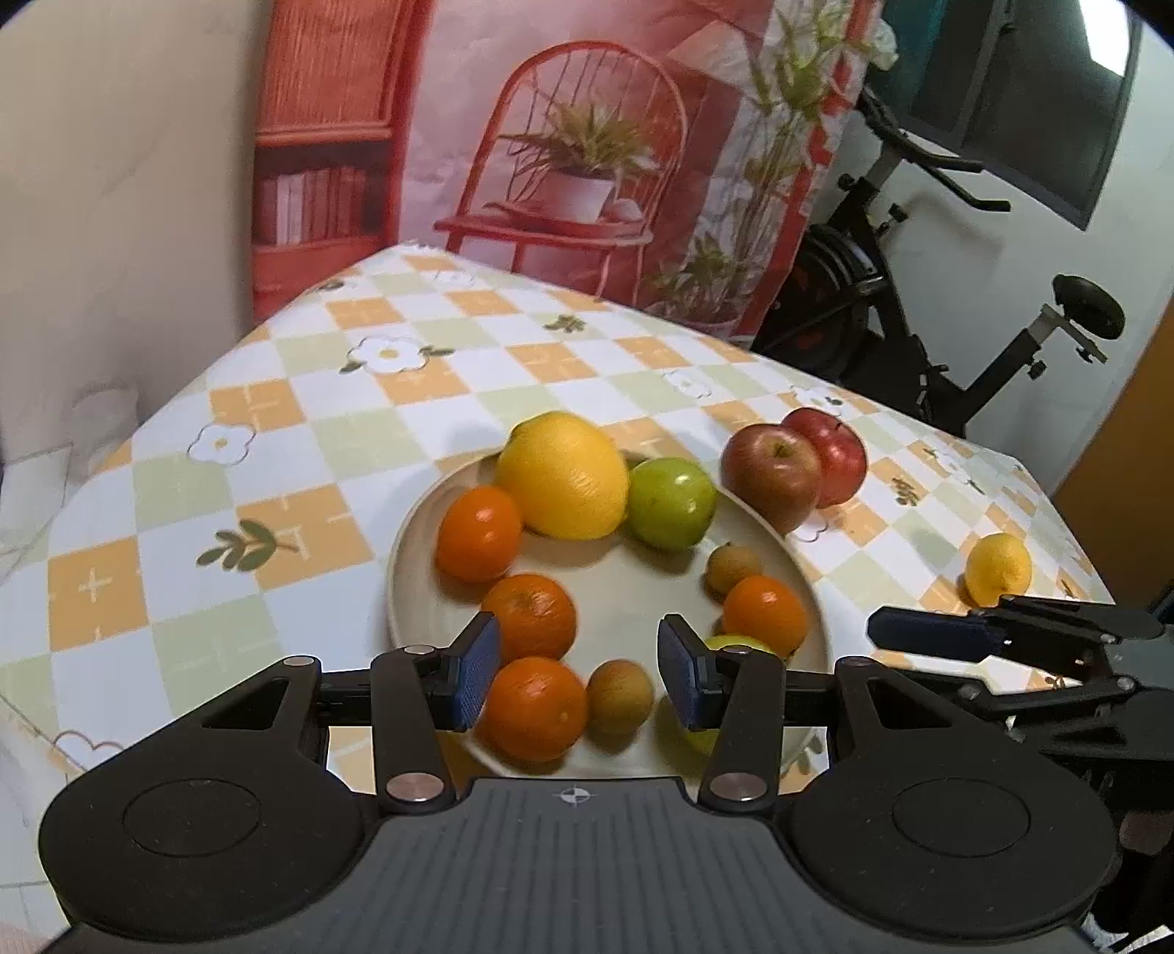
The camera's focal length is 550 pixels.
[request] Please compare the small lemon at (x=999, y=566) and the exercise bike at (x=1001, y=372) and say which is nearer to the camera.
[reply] The small lemon is closer.
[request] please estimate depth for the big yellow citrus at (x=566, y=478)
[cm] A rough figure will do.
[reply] Looks like 24 cm.
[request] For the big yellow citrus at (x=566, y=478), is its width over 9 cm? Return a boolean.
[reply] false
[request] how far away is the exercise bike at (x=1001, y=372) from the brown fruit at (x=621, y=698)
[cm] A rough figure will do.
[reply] Close to 131 cm.
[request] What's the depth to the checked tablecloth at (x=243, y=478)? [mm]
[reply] Around 247 mm.
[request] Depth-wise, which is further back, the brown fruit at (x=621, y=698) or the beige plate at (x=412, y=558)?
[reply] I think the beige plate.
